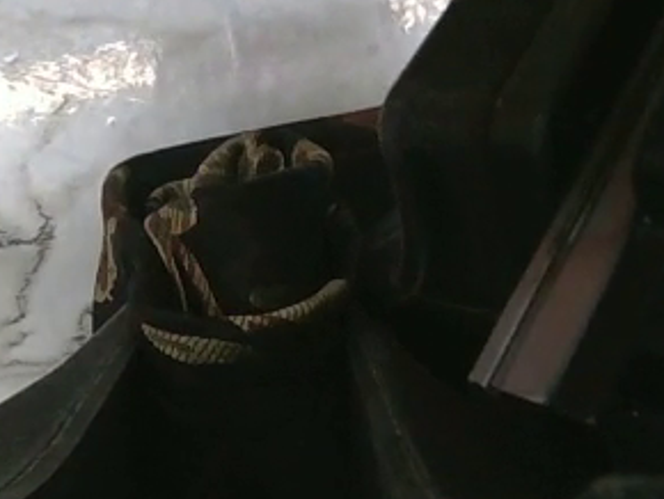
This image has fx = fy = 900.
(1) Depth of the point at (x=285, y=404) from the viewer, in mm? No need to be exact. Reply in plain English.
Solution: Relative to the camera, the point at (x=285, y=404) sits at a depth of 123 mm.
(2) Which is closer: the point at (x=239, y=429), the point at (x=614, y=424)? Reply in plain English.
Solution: Of the two, the point at (x=239, y=429) and the point at (x=614, y=424), the one nearest the camera is the point at (x=614, y=424).
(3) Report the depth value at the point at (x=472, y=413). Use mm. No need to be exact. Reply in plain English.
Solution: The range from the camera to the point at (x=472, y=413) is 96 mm.
